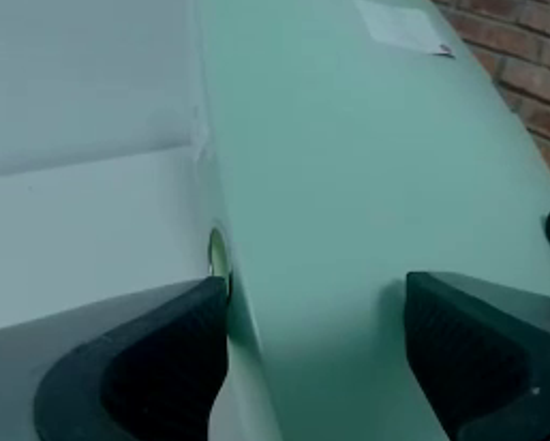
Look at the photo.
Distance between the folder located at [345, 198] and the surface at [407, 155] please
In millimeters, please.

34 mm

Does the gap between the lens and the folder located at [345, 198] exceed 200 mm? Write 1 for yes and 0 for no.

0

Give me the depth of the surface at [58, 198]. In millimeters, please.

392 mm

